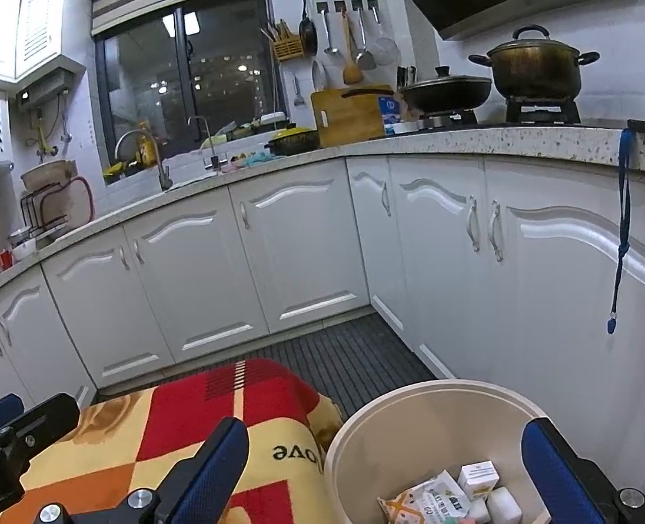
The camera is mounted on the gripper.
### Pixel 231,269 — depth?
144.9 cm

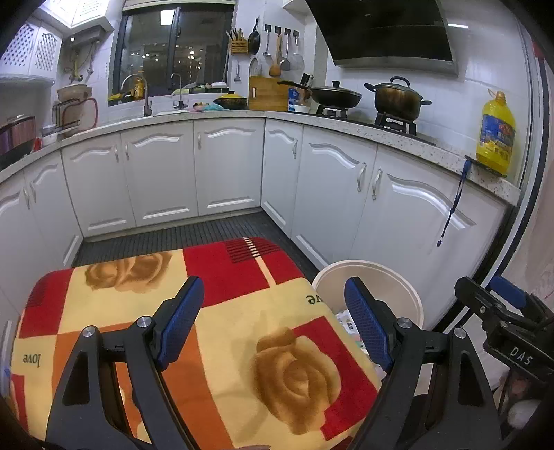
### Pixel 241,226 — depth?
144.3 cm

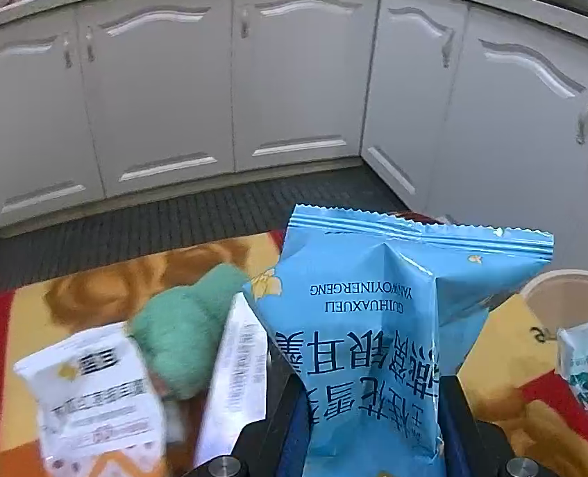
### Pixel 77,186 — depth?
129.7 cm

